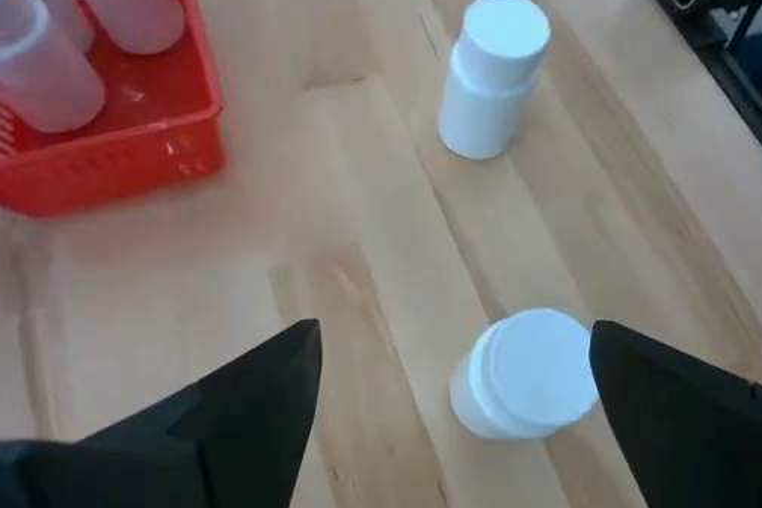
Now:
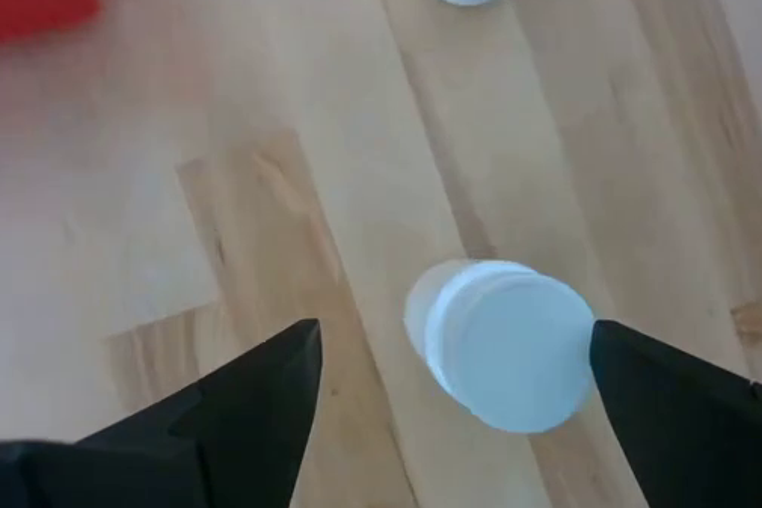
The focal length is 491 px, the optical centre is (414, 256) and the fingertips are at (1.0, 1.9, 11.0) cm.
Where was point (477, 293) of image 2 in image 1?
[499, 330]
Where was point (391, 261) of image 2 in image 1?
[434, 338]
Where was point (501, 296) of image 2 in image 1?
[518, 326]
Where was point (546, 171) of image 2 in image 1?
[550, 269]
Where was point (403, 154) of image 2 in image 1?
[439, 258]
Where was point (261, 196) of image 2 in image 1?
[331, 290]
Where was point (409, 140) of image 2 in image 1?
[443, 249]
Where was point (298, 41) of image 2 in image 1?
[361, 186]
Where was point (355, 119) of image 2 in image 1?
[402, 236]
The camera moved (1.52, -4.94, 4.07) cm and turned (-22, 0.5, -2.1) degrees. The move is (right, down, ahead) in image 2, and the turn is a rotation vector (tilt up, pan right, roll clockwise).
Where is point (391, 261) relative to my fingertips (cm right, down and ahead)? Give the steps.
In image 1: (434, 338)
Lens distortion: small
Without the rotation = (434, 338) rotated by (22, -0.5, 2.1) degrees = (430, 148)
Parallax in y = 148 - 261 = -113 px
Pixels from centre = 148 - 256 = -108 px
Depth = (focal length * move down - pixels from centre * move ahead) / parallax = (491 * (-4.94) - (-108) * 4.07) / (-113) = (-2425.54 - (-439.56)) / (-113) = -1985.98 / (-113) = 17.6 cm
Right of the camera = (x - centre x) * depth / focal length = (391 - 414) * 17.6 / 491 = -0.8 cm
Down from the camera = (y - centre y) * depth / focal length = (261 - 256) * 17.6 / 491 = 0.2 cm
From the fingertips = (right, down, depth) - fingertips = (-0.8, 0.2, 17.6) - (1.0, 1.9, 11.0) = (-1.8, -1.7, 6.6) cm
Would the fingertips close on that exact spot? no
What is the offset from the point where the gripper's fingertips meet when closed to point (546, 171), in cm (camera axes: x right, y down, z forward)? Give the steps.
In image 1: (550, 269)
Lens distortion: small
Without the rotation = (550, 269) rotated by (22, -0.5, 2.1) degrees = (557, 78)
Parallax in y = 78 - 171 = -93 px
Pixels from centre = 78 - 256 = -178 px
Depth = (focal length * move down - pixels from centre * move ahead) / parallax = (491 * (-4.94) - (-178) * 4.07) / (-93) = (-2425.54 - (-724.46)) / (-93) = -1701.08 / (-93) = 18.3 cm
Right of the camera = (x - centre x) * depth / focal length = (546 - 414) * 18.3 / 491 = 4.9 cm
Down from the camera = (y - centre y) * depth / focal length = (171 - 256) * 18.3 / 491 = -3.2 cm
From the fingertips = (right, down, depth) - fingertips = (4.9, -3.2, 18.3) - (1.0, 1.9, 11.0) = (3.9, -5.1, 7.3) cm
Would the fingertips close on that exact spot? no
